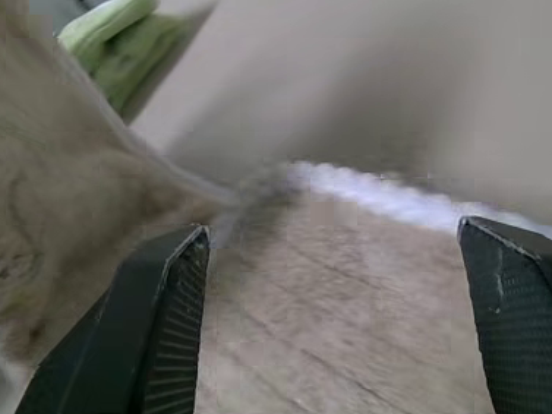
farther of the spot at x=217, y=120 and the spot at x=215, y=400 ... the spot at x=217, y=120
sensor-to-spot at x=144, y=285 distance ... 73 millimetres
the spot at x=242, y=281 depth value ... 196 millimetres
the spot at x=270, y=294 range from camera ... 184 millimetres
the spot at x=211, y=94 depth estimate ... 355 millimetres
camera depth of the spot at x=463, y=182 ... 173 millimetres
